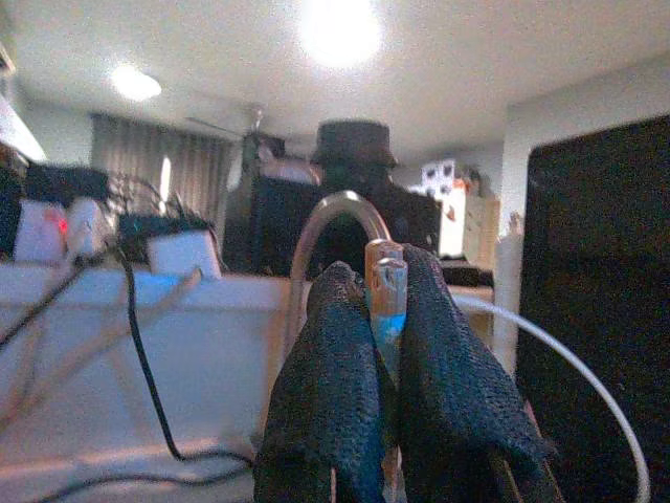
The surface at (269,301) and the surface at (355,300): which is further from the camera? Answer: The surface at (269,301)
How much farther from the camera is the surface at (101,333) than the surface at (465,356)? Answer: 37.9 cm
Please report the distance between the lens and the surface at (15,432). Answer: 41.5 cm
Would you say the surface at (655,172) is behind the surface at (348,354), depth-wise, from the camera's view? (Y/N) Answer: Y
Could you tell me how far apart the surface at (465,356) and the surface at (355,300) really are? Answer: 2.3 cm
